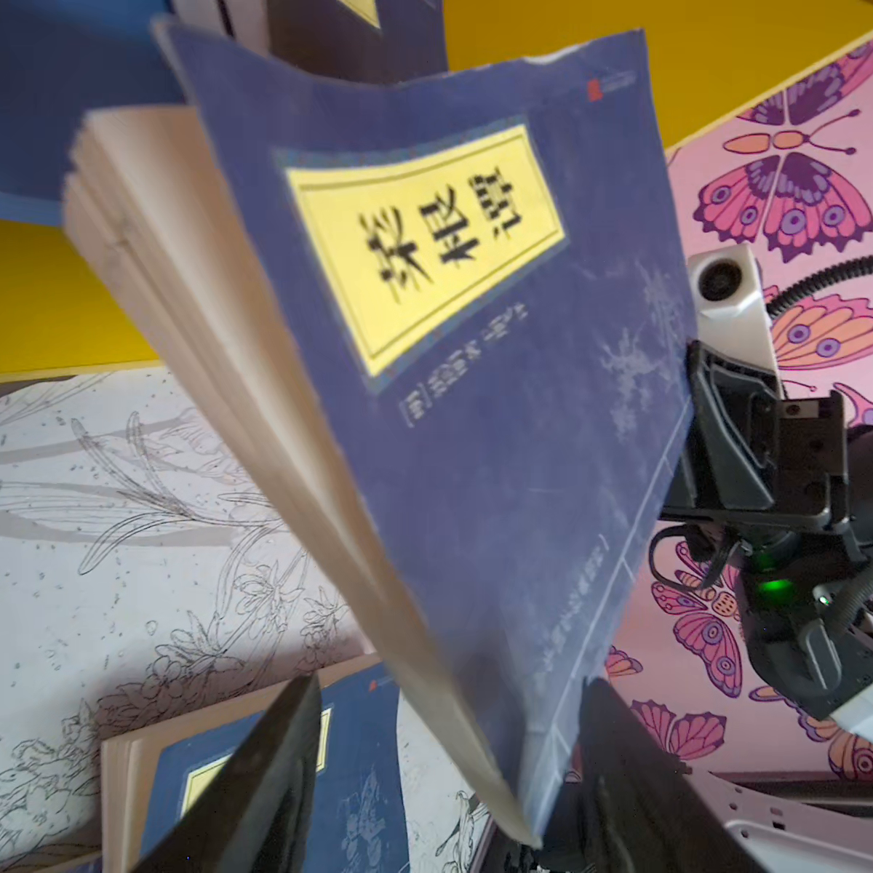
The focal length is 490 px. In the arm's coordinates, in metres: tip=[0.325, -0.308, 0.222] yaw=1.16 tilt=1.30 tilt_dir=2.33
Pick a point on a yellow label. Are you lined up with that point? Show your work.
Yellow label: pixel (425, 228)
Going straight down, the gripper lands at: (444, 709)
Error right in the image ≈ -0.046 m
Error up in the image ≈ 0.065 m
Image right, in the arm's axes = (cos(yaw), sin(yaw)) = (cos(1.16), sin(1.16)) = (0.399, 0.917)
Image up, in the arm's axes = (-sin(yaw), cos(yaw)) = (-0.917, 0.399)
Move = error right × image right + error up × image up = -0.046 × (0.399, 0.917) + 0.065 × (-0.917, 0.399) = (-0.078, -0.016) m
New position = tip + move = (0.325, -0.308) + (-0.078, -0.016) = (0.247, -0.324) m
Distance to move = √((-0.078)² + (-0.016)²) = 0.080 m
Lined up (within 0.02 m)? 0.080 ≥ 0.02, so no
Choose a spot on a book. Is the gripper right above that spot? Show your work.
Book: pixel (396, 268)
Going straight down, the gripper lands at: (444, 709)
Error right in the image ≈ -0.049 m
Error up in the image ≈ 0.054 m
Image right, in the arm's axes = (cos(yaw), sin(yaw)) = (cos(1.16), sin(1.16)) = (0.399, 0.917)
Image up, in the arm's axes = (-sin(yaw), cos(yaw)) = (-0.917, 0.399)
Move = error right × image right + error up × image up = -0.049 × (0.399, 0.917) + 0.054 × (-0.917, 0.399) = (-0.069, -0.023) m
New position = tip + move = (0.325, -0.308) + (-0.069, -0.023) = (0.256, -0.331) m
Distance to move = √((-0.069)² + (-0.023)²) = 0.073 m
Lined up (within 0.02 m)? 0.073 ≥ 0.02, so no
